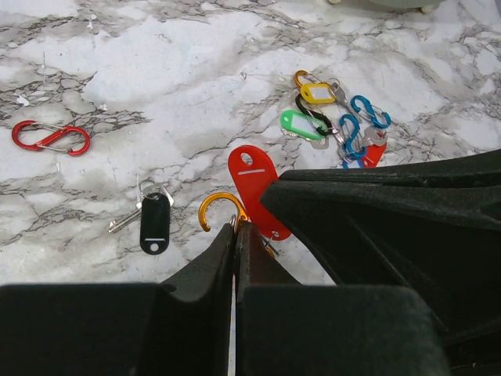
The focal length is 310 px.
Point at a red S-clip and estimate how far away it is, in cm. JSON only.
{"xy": [59, 131], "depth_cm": 22.8}
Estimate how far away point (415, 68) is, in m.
0.387
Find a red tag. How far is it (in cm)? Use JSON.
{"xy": [251, 166], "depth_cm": 13.0}
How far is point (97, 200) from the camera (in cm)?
23.3
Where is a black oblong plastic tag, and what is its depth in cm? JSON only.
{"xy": [155, 205], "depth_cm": 24.4}
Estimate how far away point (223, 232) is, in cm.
12.7
